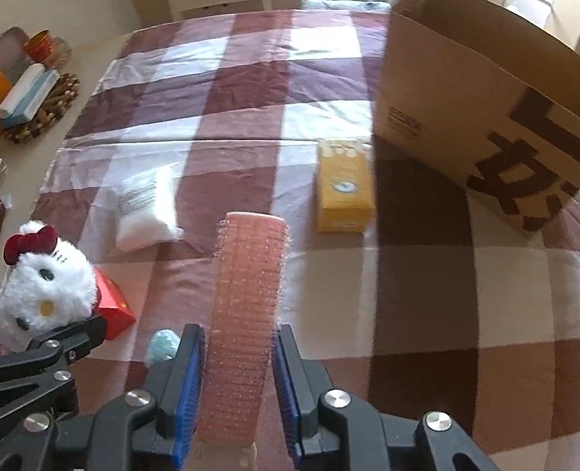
**Question:** Does the camera see the pink brush at (244, 330) from a shorter distance than the surface at (117, 420)?
**Answer:** No.

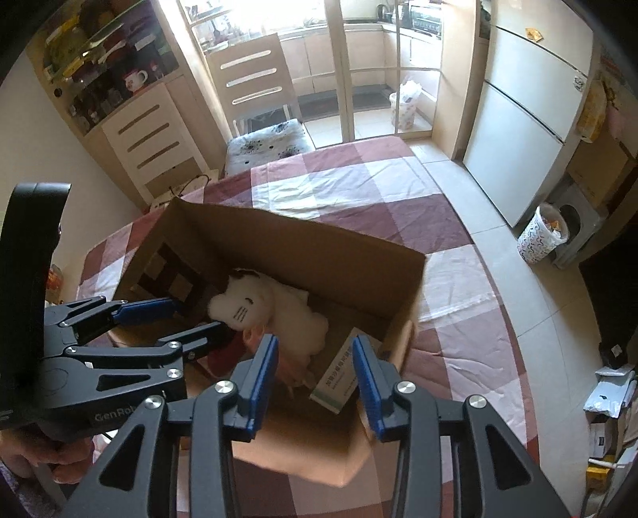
**Question:** Does the camera see the small white carton at (339, 375) from a shorter distance than the drawer cabinet at (188, 109)?
**Answer:** Yes.

